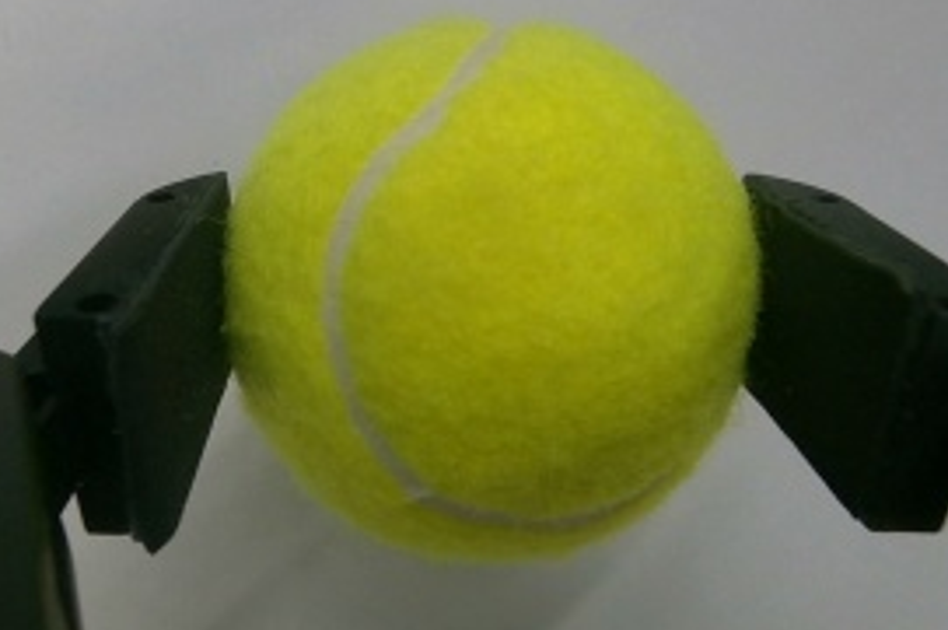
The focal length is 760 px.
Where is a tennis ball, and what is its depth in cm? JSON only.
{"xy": [491, 250], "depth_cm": 8.4}
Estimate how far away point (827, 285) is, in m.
0.090
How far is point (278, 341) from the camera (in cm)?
9.4
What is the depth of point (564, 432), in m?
0.086
